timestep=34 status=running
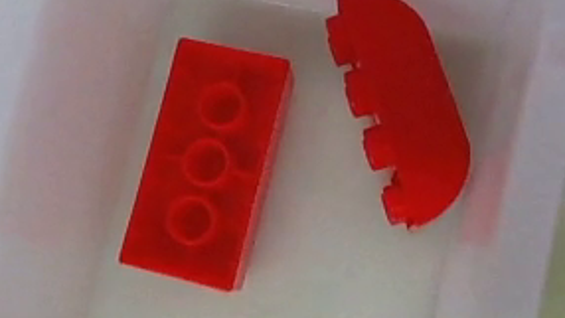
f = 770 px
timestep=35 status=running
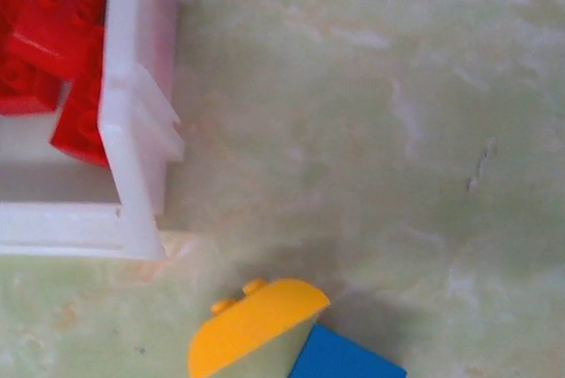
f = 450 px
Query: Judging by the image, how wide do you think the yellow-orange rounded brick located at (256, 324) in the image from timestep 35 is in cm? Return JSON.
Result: {"result_cm": 2.0}
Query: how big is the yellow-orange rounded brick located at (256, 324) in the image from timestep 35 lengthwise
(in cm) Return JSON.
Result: {"result_cm": 5.7}
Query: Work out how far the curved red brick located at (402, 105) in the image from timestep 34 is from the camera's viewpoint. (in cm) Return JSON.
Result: {"result_cm": 19.4}
